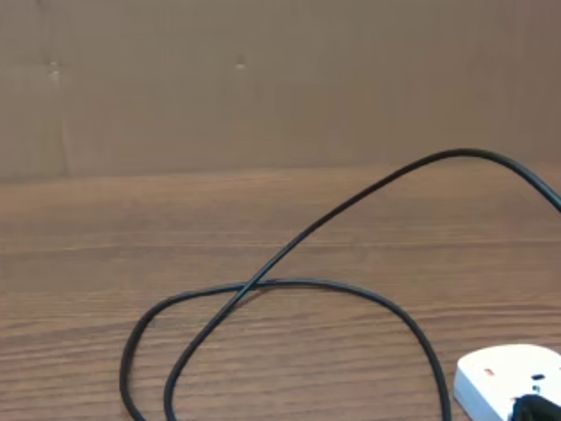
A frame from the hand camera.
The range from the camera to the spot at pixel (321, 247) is 50.0 cm.
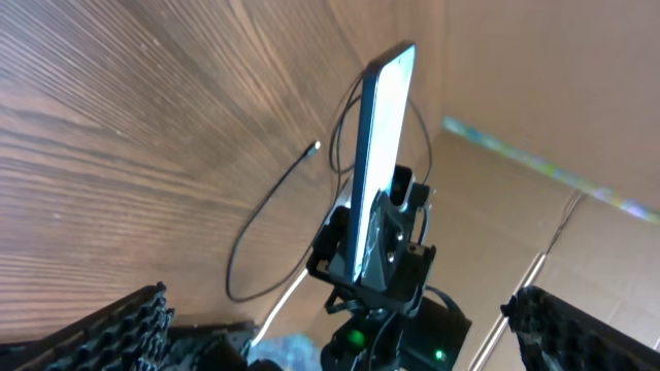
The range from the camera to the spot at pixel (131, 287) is 37.2 cm.
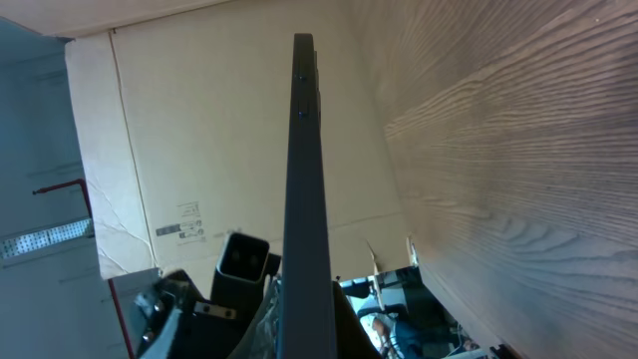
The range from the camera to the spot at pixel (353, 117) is 86.0 cm.
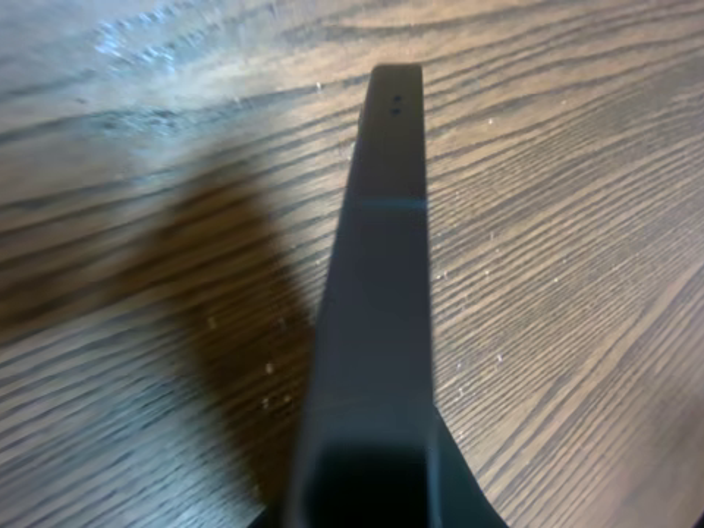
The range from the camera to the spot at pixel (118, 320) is 11.8 cm.
